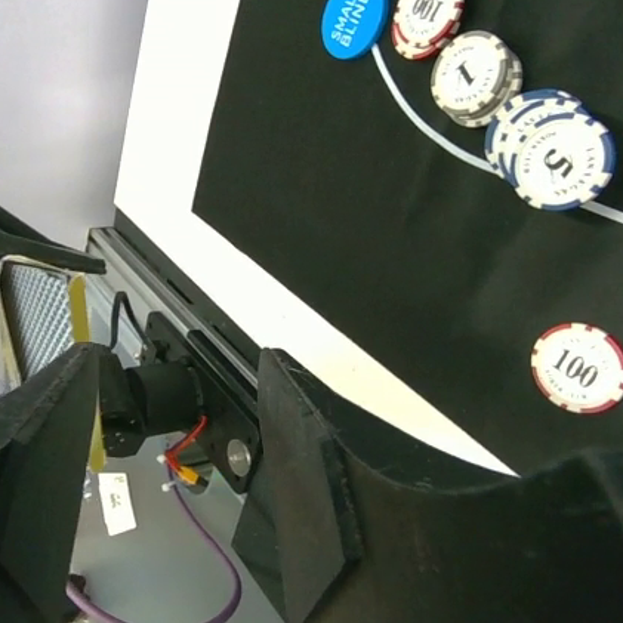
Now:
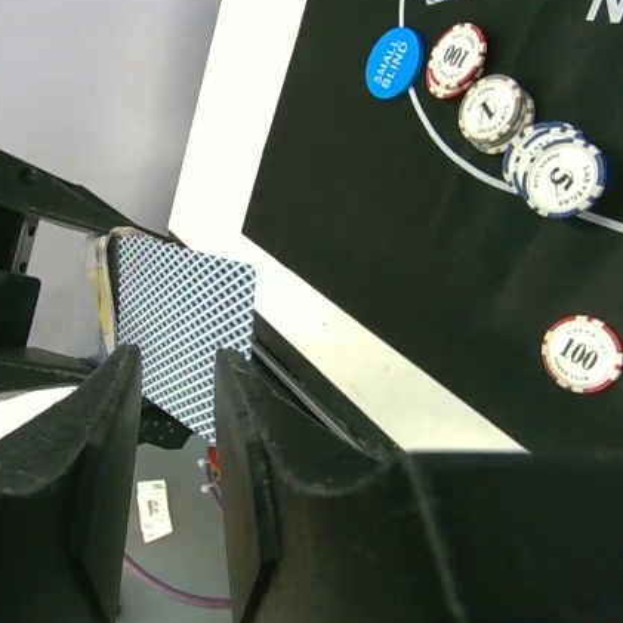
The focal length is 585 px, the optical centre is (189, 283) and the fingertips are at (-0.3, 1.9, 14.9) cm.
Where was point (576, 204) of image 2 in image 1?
[576, 195]
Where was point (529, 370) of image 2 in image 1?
[516, 383]
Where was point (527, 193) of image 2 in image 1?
[516, 179]
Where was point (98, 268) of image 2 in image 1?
out of view
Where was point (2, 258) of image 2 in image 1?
out of view
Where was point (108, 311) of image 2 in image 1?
[10, 353]
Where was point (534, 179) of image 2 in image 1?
[525, 163]
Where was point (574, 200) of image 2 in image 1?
[575, 190]
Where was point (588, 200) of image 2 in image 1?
[591, 190]
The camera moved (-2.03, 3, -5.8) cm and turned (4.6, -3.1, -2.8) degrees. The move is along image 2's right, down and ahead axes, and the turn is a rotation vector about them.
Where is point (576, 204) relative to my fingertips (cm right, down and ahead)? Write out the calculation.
Same point in image 1: (576, 195)
Lens distortion: small
With the camera's turn undone = (576, 195) rotated by (-4.6, 3.1, 2.8) degrees = (623, 260)
Parallax in y = 260 - 204 = 56 px
Pixels from centre = 260 - 283 = -23 px
Depth = (focal length * move down - pixels from centre * move ahead) / parallax = (585 * 3 - (-23) * (-5.8)) / 56 = (1755 - 133.4) / 56 = 1621.6 / 56 = 29.0 cm
Right of the camera ~ 19.4 cm
Down from the camera ~ -4.0 cm
Offset = (right, down, depth) - fingertips = (19.4, -4.0, 29.0) - (-0.3, 1.9, 14.9) = (19.7, -5.9, 14.1) cm
Would the fingertips close on that exact spot? no
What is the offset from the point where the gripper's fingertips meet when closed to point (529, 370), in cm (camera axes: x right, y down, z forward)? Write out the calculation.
Same point in image 1: (516, 383)
Lens distortion: small
With the camera's turn undone = (516, 383) rotated by (-4.6, 3.1, 2.8) degrees = (559, 454)
Parallax in y = 454 - 370 = 84 px
Pixels from centre = 454 - 283 = 171 px
Depth = (focal length * move down - pixels from centre * move ahead) / parallax = (585 * 3 - 171 * (-5.8)) / 84 = (1755 - (-991.8)) / 84 = 2746.8 / 84 = 32.7 cm
Right of the camera ~ 19.2 cm
Down from the camera ~ 4.9 cm
Offset = (right, down, depth) - fingertips = (19.2, 4.9, 32.7) - (-0.3, 1.9, 14.9) = (19.5, 3.0, 17.8) cm
Would the fingertips close on that exact spot? no
